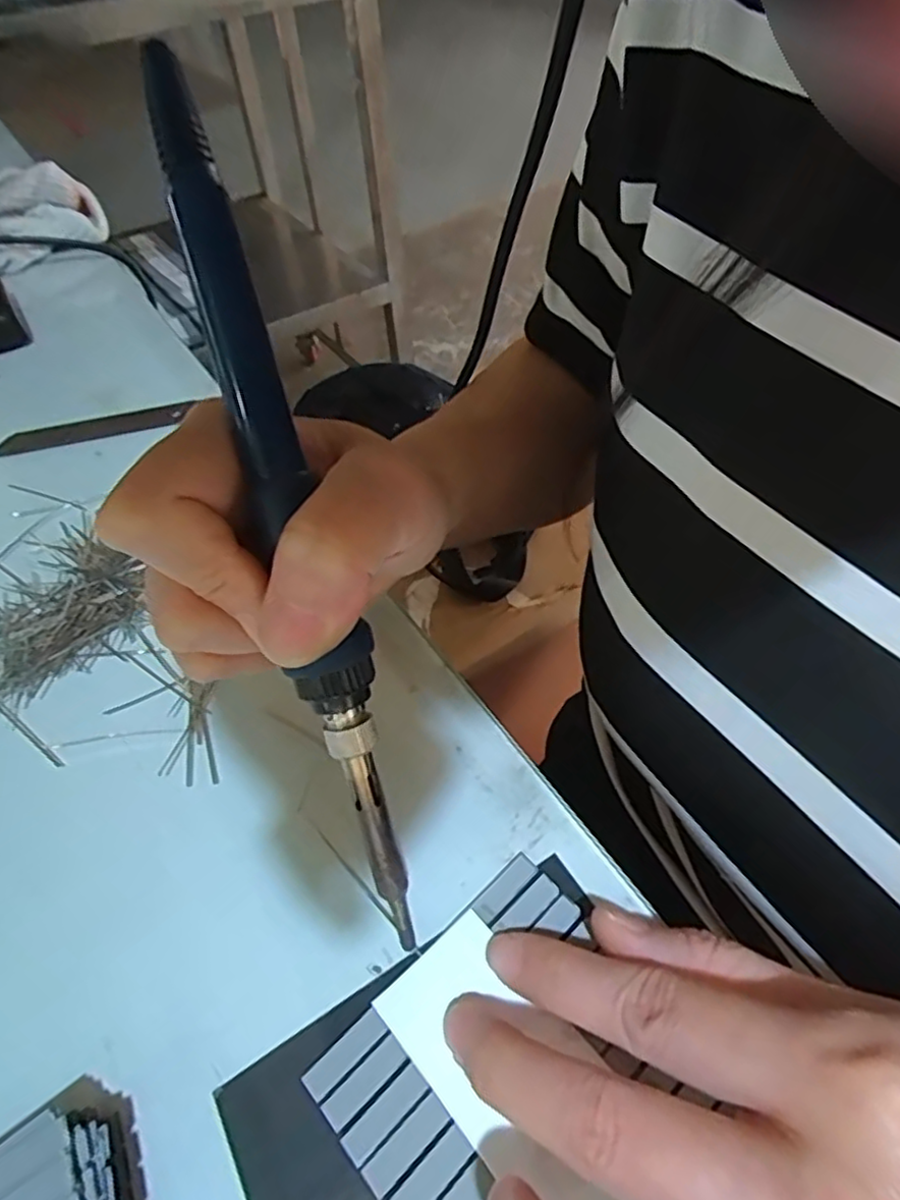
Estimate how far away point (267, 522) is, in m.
0.147
